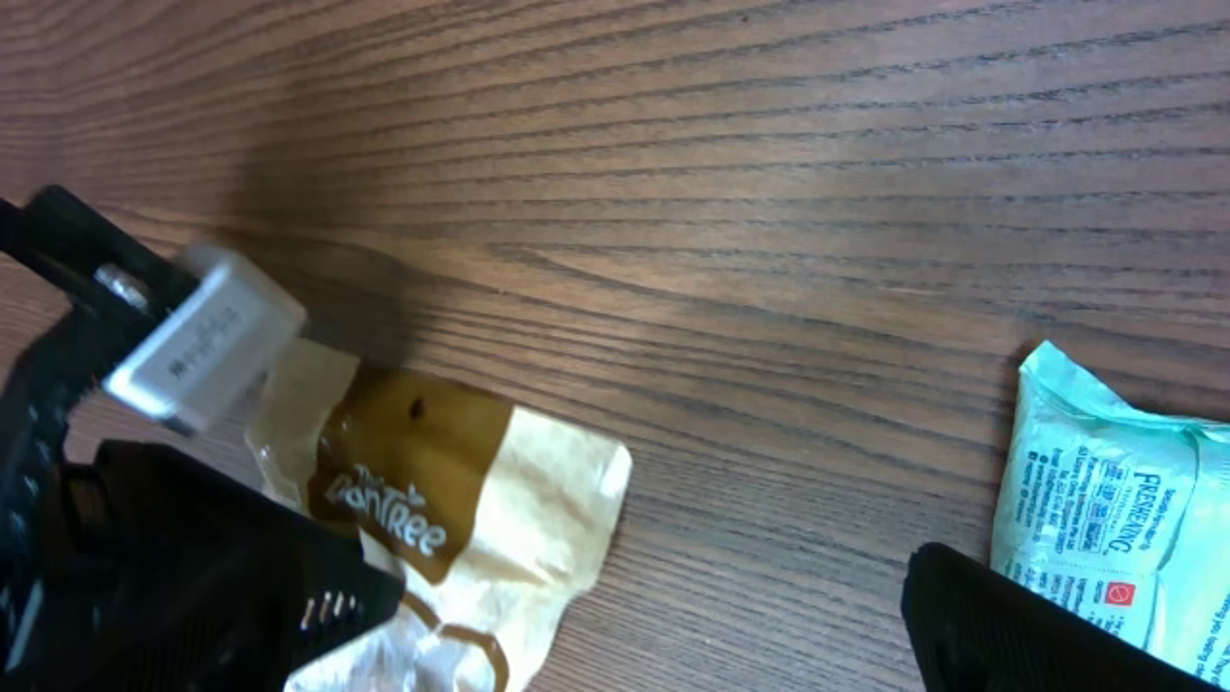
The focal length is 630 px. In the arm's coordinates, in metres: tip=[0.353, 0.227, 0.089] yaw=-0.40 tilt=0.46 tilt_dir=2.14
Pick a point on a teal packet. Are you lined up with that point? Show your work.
Teal packet: at (1111, 510)
Where the gripper would land: (734, 409)
Gap right in the picture: about 0.085 m
Gap up in the picture: about -0.005 m
Picture right, in the arm's axes = (cos(yaw), sin(yaw)) = (cos(-0.40), sin(-0.40)) = (0.921, -0.389)
Picture up, in the arm's axes = (-sin(yaw), cos(yaw)) = (0.389, 0.921)
Move = gap right * picture right + gap up * picture up = 0.085 * (0.921, -0.389) + (-0.005) * (0.389, 0.921) = (0.076, -0.038) m
Target = tip + move = (0.353, 0.227) + (0.076, -0.038) = (0.429, 0.189) m
Distance to move = sqrt(0.076^2 + (-0.038)^2) = 0.085 m
Lined up (within 0.02 m)? 0.085 >= 0.02, so no
